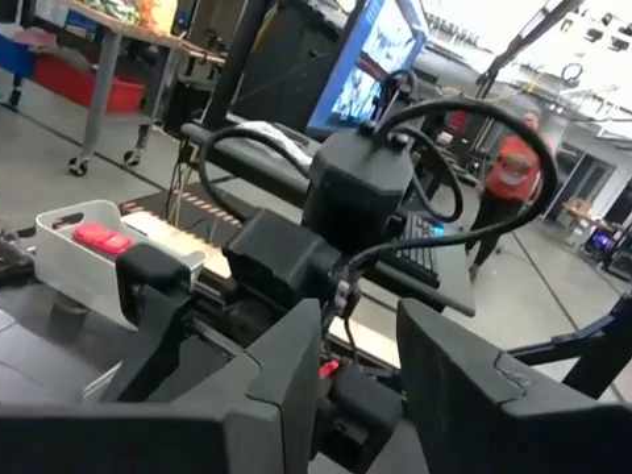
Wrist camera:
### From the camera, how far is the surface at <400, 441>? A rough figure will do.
0.6 m

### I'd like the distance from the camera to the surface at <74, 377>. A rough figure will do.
0.5 m

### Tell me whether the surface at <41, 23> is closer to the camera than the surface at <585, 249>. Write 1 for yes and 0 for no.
1

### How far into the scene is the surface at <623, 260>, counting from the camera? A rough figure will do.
5.1 m

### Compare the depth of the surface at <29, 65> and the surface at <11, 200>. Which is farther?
the surface at <29, 65>

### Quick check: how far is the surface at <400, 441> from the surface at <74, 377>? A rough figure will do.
0.4 m

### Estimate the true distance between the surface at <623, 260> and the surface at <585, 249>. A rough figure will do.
0.4 m

